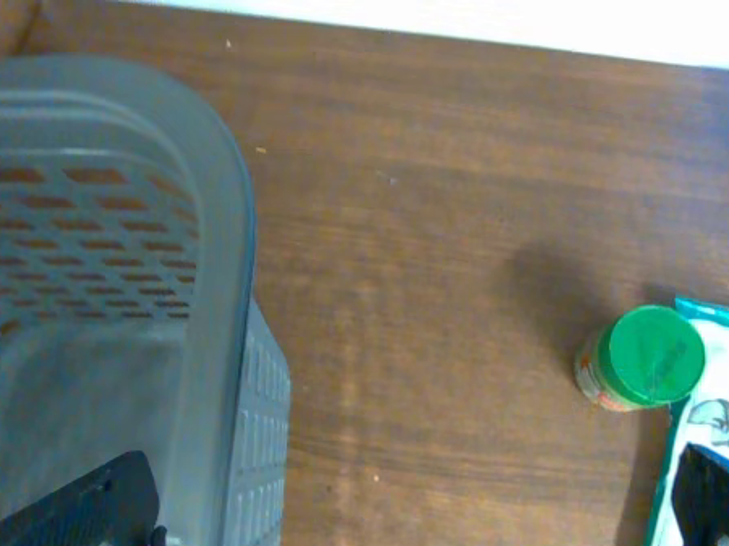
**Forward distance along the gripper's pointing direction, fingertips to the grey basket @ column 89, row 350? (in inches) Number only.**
11.0

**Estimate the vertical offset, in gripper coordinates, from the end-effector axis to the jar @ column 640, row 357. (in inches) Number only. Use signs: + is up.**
-4.8

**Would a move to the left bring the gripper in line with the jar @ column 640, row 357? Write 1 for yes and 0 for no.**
0

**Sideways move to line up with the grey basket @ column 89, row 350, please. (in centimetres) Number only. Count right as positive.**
-26.0

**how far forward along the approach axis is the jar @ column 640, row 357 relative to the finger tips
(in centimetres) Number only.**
22.9

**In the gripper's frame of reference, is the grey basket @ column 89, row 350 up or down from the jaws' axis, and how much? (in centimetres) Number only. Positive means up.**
-15.1

